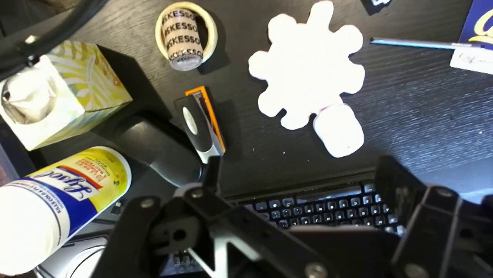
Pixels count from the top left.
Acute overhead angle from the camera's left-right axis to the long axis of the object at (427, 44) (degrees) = 4°
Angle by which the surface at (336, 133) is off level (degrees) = 10°
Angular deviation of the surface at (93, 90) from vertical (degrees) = 1°
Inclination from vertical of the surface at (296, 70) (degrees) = 87°
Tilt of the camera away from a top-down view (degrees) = 16°
